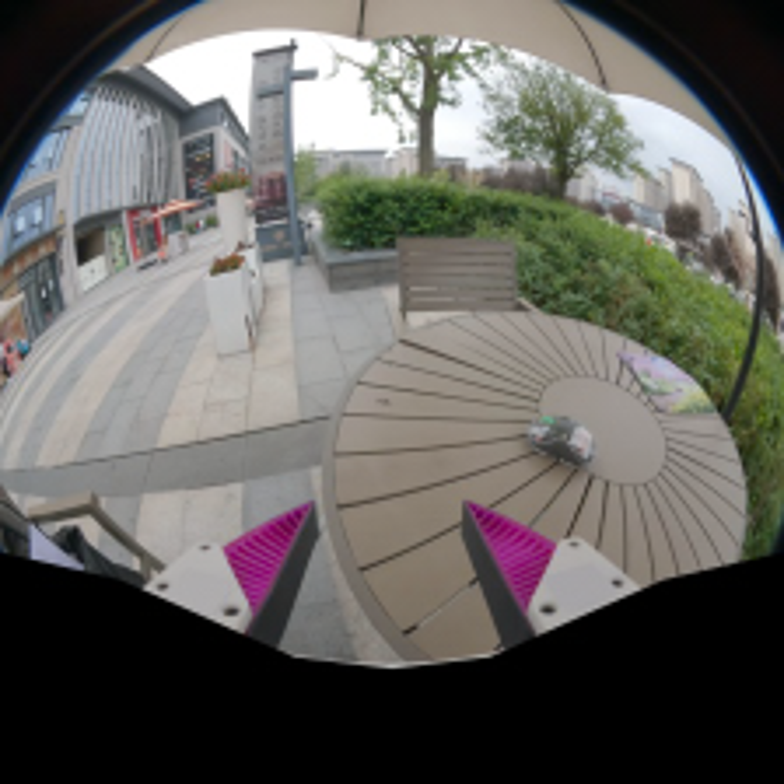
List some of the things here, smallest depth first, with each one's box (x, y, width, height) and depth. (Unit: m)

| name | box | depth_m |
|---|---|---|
| brown wooden chair | [396, 238, 140, 80] | 1.124 |
| white planter | [203, 266, 56, 91] | 1.994 |
| white planter | [242, 245, 20, 77] | 2.745 |
| green tree | [294, 147, 24, 56] | 3.997 |
| white planter | [217, 189, 31, 67] | 4.027 |

